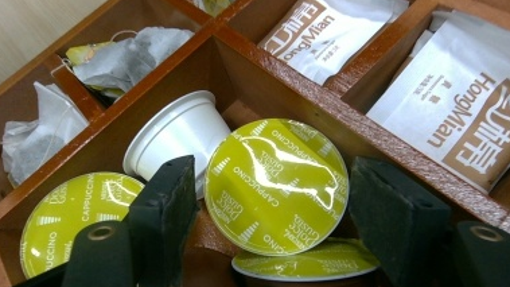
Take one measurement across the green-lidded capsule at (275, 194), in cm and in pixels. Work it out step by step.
Actual span ≈ 5.3 cm
Endpoints: (275, 119), (275, 255)
Apparent span = 255 − 119 = 136 px
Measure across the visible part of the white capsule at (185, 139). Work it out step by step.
Actual span ≈ 2.9 cm
Endpoints: (145, 122), (213, 151)
Apparent span = √((213 − 145)² + (151 − 122)²) = 74 px
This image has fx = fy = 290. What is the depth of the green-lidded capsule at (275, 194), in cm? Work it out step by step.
Depth = focal length × actual span / apparent span = 290 × 5.3 / 136 = 11.3 cm
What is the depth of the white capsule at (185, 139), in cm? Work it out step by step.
Depth = focal length × actual span / apparent span = 290 × 2.9 / 74 = 11.4 cm
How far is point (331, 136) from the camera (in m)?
0.111
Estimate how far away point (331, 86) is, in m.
0.105
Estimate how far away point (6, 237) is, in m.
0.113
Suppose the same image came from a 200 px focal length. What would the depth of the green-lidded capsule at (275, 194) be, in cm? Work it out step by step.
Depth = focal length × actual span / apparent span = 200 × 5.3 / 136 = 7.8 cm
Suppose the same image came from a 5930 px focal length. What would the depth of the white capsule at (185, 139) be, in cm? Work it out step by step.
Depth = focal length × actual span / apparent span = 5930 × 2.9 / 74 = 232.4 cm
